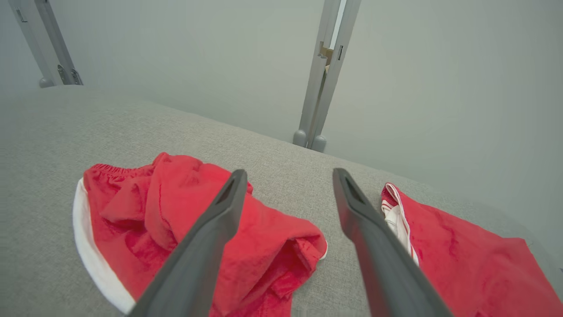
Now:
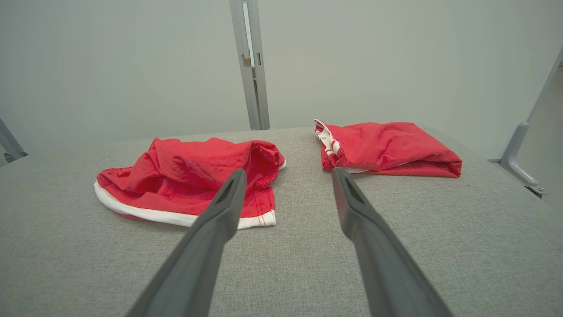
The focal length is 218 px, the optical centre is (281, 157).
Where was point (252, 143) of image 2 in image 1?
[289, 237]
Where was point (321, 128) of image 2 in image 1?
[393, 201]
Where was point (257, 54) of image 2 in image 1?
[340, 46]
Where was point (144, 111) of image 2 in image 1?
[193, 69]
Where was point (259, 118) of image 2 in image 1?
[312, 121]
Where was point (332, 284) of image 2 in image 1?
out of view
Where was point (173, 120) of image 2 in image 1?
[219, 90]
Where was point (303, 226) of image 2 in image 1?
out of view
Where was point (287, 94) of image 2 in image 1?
[356, 106]
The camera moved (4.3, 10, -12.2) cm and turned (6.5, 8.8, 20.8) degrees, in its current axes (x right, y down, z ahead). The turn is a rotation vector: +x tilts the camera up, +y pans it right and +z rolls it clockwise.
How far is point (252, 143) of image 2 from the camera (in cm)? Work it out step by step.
Match in image 1: (289, 237)
Lens distortion: small
With the camera's turn undone = (289, 237) rotated by (-6.5, -8.8, -20.8) degrees = (290, 263)
Shift in y = 263 - 143 = 120 px
Pixels from centre = 263 - 157 = 106 px
Depth = (focal length * move down - pixels from centre * move ahead) / shift = (218 * 10 - 106 * (-12.2)) / 120 = (2180 - (-1293.2)) / 120 = 3473.2 / 120 = 28.9 cm
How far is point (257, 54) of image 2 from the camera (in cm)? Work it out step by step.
Match in image 1: (340, 46)
Lens distortion: small
With the camera's turn undone = (340, 46) rotated by (-6.5, -8.8, -20.8) degrees = (268, 70)
Shift in y = 70 - 54 = 16 px
Pixels from centre = 70 - 157 = -87 px
Depth = (focal length * move down - pixels from centre * move ahead) / shift = (218 * 10 - (-87) * (-12.2)) / 16 = (2180 - 1061.4) / 16 = 1118.6 / 16 = 69.9 cm
